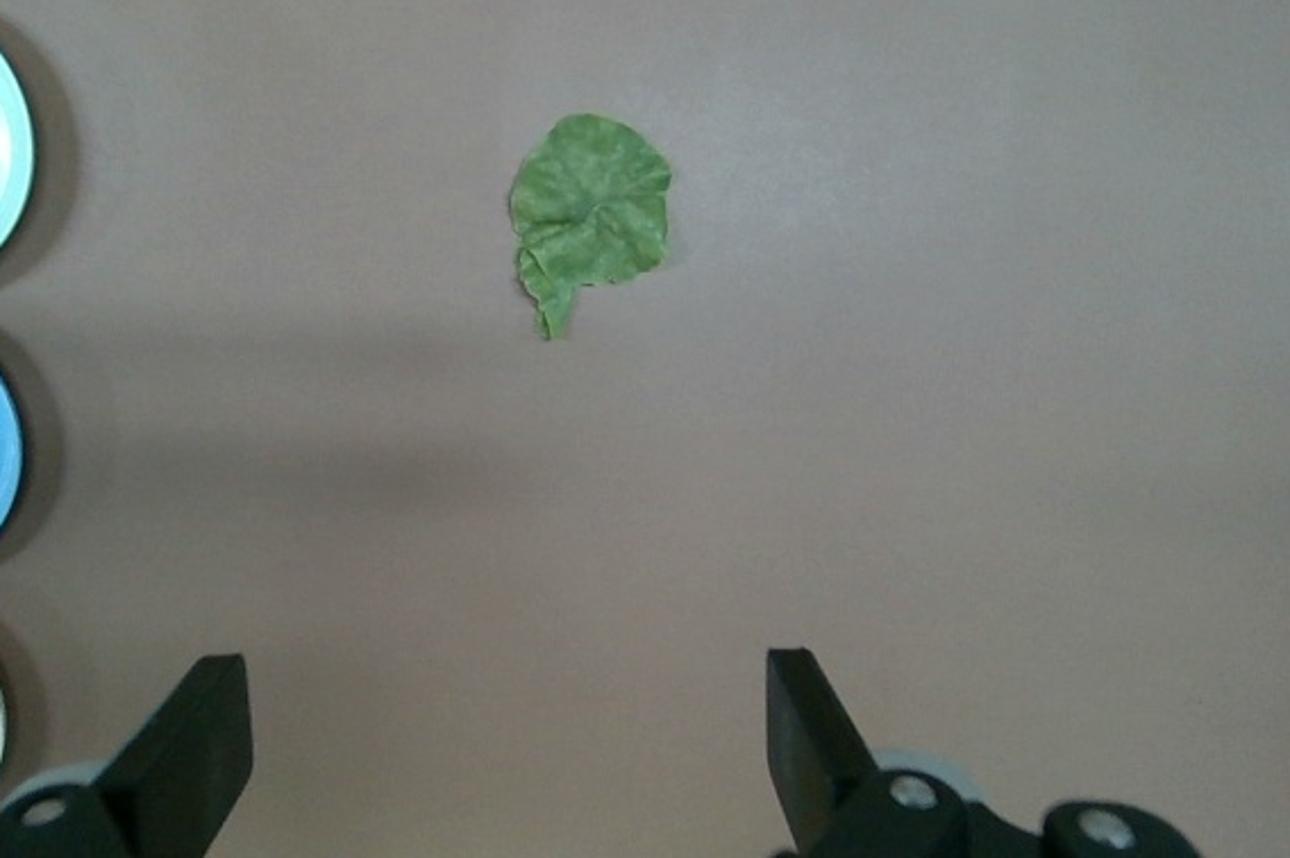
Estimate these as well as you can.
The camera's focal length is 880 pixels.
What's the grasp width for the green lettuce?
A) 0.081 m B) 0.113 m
B)
